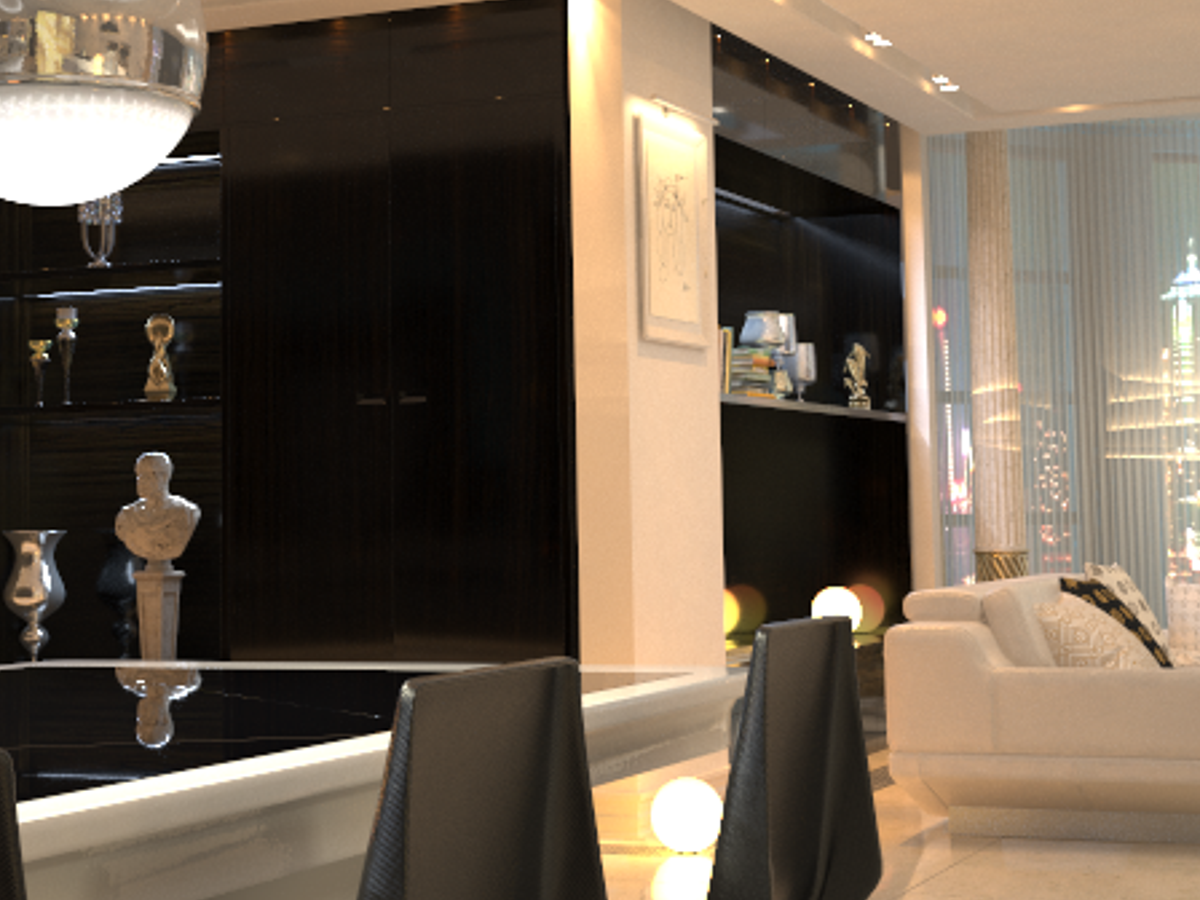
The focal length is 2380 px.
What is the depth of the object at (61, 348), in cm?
847.9
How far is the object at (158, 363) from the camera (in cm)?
834.1
